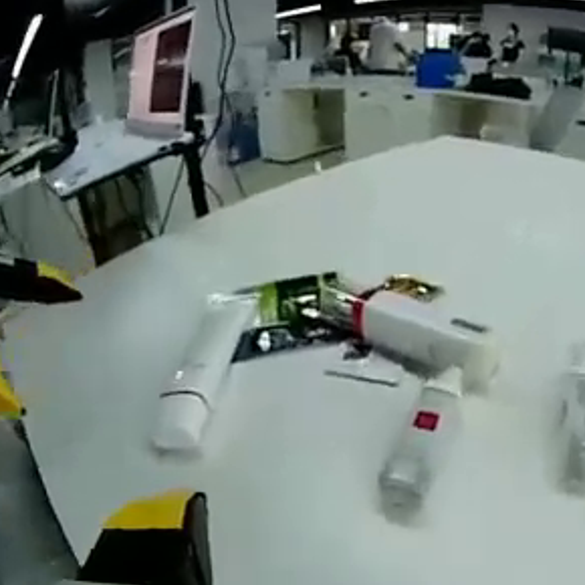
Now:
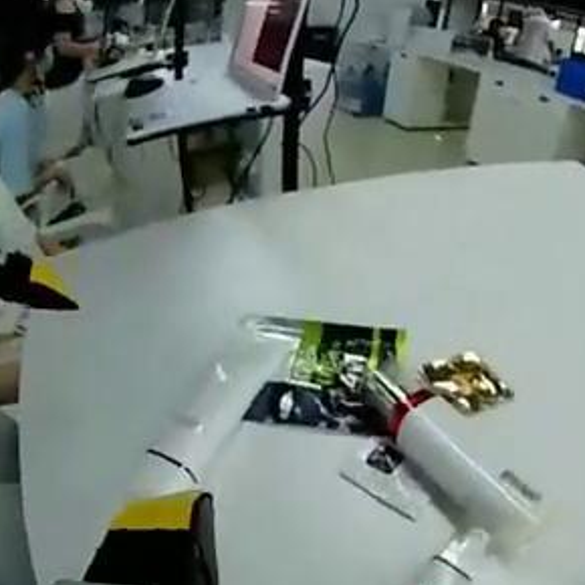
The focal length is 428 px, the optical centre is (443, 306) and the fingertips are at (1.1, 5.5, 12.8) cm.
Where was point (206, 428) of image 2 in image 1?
[209, 368]
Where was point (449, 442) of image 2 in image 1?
[404, 316]
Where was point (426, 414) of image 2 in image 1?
[380, 304]
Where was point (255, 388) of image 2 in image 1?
[235, 337]
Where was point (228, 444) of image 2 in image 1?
[227, 380]
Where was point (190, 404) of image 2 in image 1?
[187, 357]
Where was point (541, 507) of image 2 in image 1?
[492, 336]
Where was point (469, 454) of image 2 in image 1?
[422, 318]
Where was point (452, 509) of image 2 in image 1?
[422, 368]
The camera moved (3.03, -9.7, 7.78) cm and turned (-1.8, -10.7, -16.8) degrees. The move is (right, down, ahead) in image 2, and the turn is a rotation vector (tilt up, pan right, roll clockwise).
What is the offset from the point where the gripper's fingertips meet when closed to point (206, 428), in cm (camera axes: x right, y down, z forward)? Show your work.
Same point in image 1: (209, 368)
Lens distortion: too large to triangulate
Estimated depth ≈ 25.7 cm
Right of the camera ≈ -16.6 cm
Down from the camera ≈ 8.5 cm
Offset = (right, down, depth) - fingertips = (-16.6, 8.5, 25.7) - (1.1, 5.5, 12.8) = (-17.7, 3.0, 12.9) cm
Is that point where the fingertips would close? no
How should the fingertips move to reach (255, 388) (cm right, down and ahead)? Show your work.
Same point in image 1: (235, 337)
Lens distortion: too large to triangulate
Estimated depth ≈ 30.8 cm
Right of the camera ≈ -14.8 cm
Down from the camera ≈ 6.4 cm
Offset = (right, down, depth) - fingertips = (-14.8, 6.4, 30.8) - (1.1, 5.5, 12.8) = (-15.9, 0.9, 18.0) cm
Is that point where the fingertips would close? no
